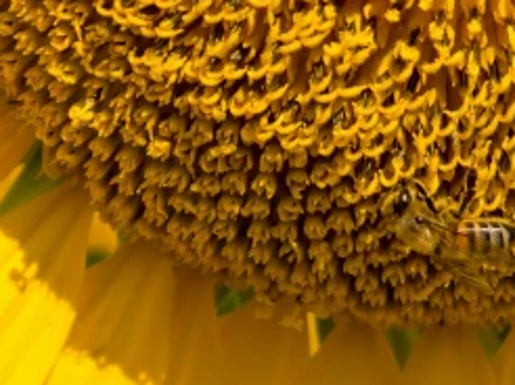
What's the z-distance of the bee from the camera? Use millimetres.
Answer: Estimated at 258 mm.
Along its longest axis, how long is the bee? Use millimetres.
Answer: Looks like 14 mm.
Looking at the bee, how wide is it? Use millimetres.
Answer: Maybe 5 mm.
